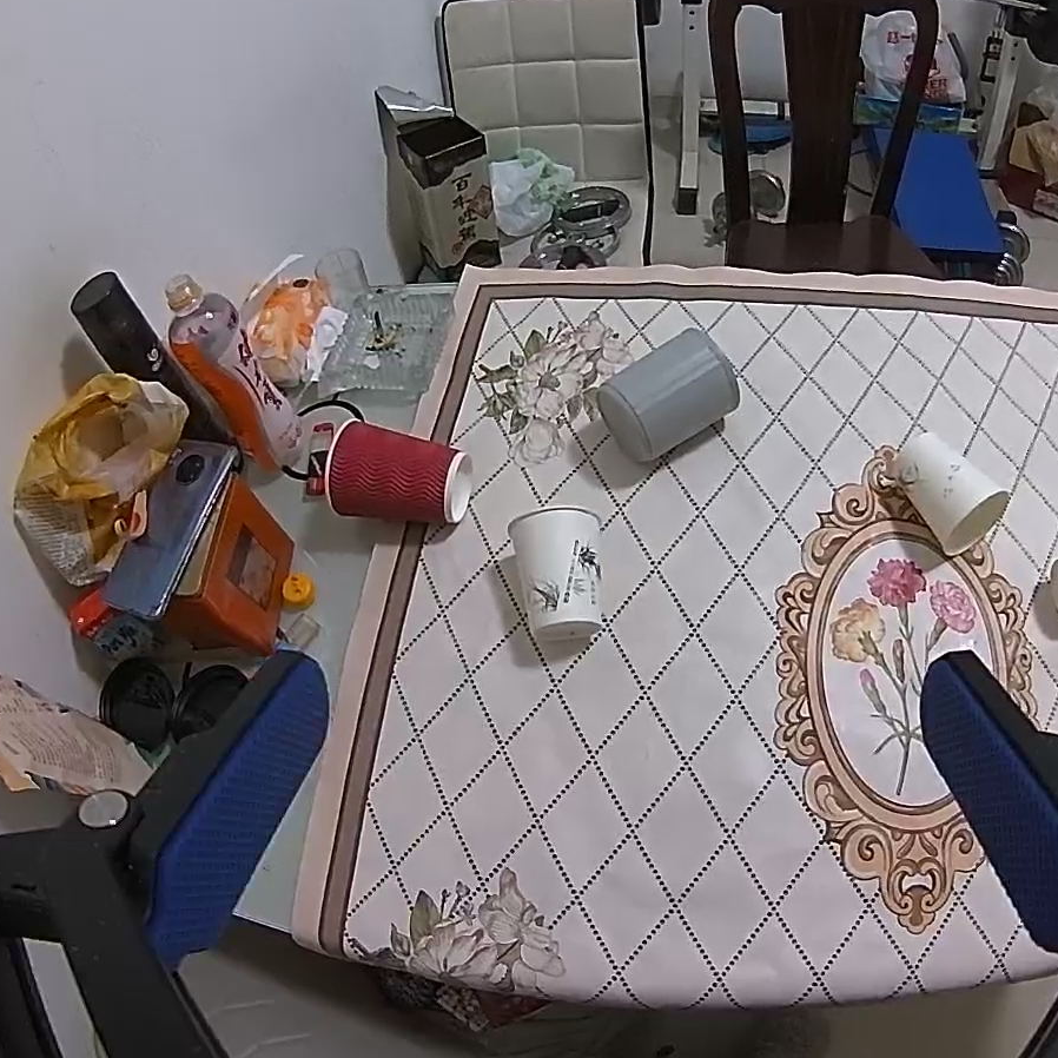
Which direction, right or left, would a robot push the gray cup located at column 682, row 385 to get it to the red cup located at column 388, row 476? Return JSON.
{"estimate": "left"}
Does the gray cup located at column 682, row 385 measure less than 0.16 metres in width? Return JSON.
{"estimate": true}
